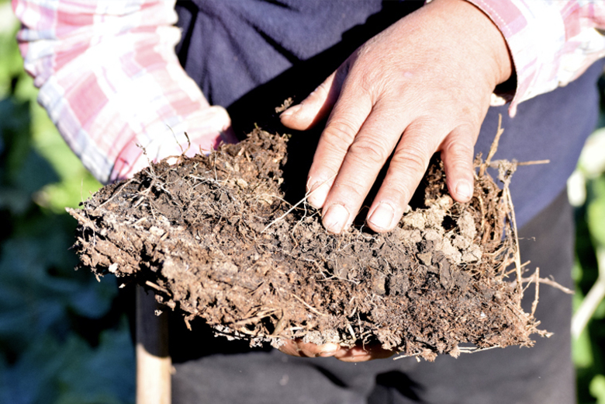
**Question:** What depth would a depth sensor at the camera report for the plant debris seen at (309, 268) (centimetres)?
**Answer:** about 34 centimetres

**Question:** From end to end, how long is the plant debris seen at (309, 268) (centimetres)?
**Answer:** about 28 centimetres

